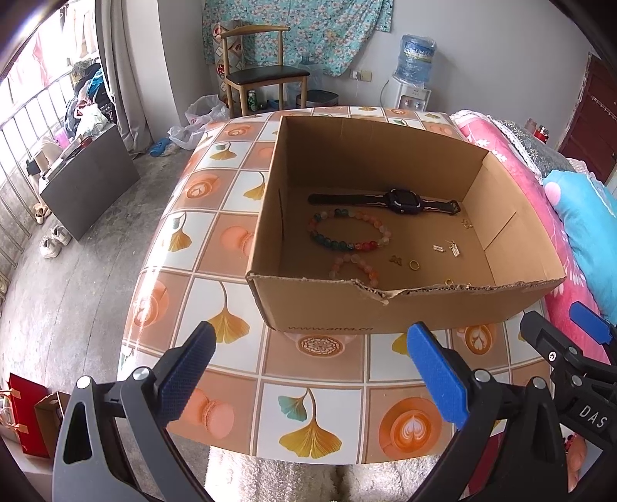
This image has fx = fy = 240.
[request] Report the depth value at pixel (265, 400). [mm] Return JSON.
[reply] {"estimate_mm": 182}
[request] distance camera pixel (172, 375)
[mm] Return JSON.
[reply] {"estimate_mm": 66}
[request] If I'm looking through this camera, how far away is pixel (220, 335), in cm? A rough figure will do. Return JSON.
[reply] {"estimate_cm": 21}
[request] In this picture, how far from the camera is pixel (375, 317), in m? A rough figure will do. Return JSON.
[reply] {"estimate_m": 0.17}
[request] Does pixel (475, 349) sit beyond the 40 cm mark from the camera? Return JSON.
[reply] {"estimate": false}
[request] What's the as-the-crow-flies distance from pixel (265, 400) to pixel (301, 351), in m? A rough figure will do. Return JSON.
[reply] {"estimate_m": 0.06}
